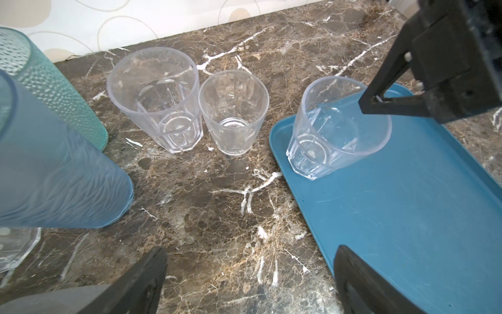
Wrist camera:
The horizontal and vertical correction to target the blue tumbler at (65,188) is 12.9 cm left and 1.4 cm up.
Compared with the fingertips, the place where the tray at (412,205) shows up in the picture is higher.
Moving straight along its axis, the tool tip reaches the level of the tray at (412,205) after 11.2 cm.
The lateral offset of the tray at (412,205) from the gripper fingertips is 20.9 cm right.
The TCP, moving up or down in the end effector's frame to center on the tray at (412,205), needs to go 6.7 cm down.
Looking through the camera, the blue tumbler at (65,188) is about 12.3 cm away.
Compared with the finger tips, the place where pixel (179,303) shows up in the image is lower.
